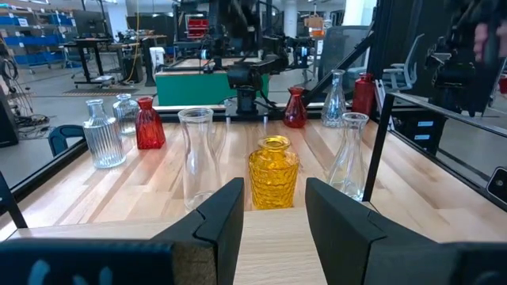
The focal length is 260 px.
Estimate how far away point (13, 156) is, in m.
2.54
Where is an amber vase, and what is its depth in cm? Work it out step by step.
Position in the image: (273, 162)
Edges: (249, 172), (296, 172)
Span in the image = 296 - 249 = 47 px
Physical span: about 6.5 cm
Distance = focal length * physical span / span in the image = 260 * 6.5 / 47 = 36.0 cm
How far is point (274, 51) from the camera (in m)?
0.79
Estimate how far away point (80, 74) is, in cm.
531.5
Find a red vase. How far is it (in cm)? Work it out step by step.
Position in the image: (150, 134)
Edges: (147, 96), (151, 148)
Span in the image = sqrt((151 - 147)^2 + (148 - 96)^2) = 52 px
Physical span: about 11.4 cm
Distance = focal length * physical span / span in the image = 260 * 11.4 / 52 = 57.0 cm
